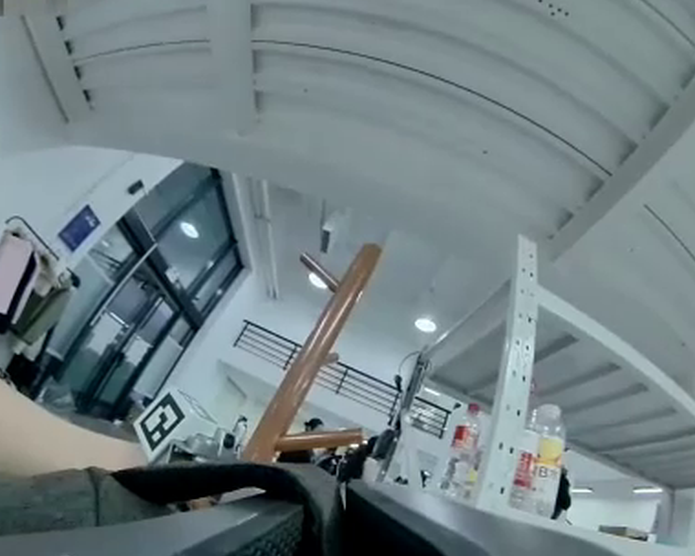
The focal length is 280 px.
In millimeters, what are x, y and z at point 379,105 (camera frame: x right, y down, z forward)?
(159, -871, 1333)

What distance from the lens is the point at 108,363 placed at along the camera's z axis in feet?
10.80

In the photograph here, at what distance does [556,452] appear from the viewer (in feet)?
1.08

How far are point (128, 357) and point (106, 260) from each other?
68.21 inches

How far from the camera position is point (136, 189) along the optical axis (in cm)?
269.3

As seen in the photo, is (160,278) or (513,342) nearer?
(513,342)

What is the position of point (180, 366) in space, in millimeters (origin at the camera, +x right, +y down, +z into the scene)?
(-3308, 1620, 4709)

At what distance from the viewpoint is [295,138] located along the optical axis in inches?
60.52

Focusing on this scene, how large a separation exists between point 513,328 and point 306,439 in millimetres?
399

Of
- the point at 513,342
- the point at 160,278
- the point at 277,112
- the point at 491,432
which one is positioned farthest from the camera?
the point at 160,278

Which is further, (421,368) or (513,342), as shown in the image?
(421,368)

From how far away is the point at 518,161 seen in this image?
4.095 feet

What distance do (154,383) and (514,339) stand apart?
19.092 feet

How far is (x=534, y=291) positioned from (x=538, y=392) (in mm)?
475

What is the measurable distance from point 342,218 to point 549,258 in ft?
12.61

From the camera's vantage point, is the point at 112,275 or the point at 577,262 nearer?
the point at 577,262

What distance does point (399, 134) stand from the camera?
4.603 feet

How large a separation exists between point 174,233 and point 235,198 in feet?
4.22

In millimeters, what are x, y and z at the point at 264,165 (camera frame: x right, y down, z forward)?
(-471, -664, 1569)

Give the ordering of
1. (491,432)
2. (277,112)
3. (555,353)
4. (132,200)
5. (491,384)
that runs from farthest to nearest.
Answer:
(132,200)
(277,112)
(491,384)
(555,353)
(491,432)

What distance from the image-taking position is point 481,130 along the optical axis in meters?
1.23

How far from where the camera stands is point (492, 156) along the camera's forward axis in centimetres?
128.7

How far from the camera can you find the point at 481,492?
10.98 inches
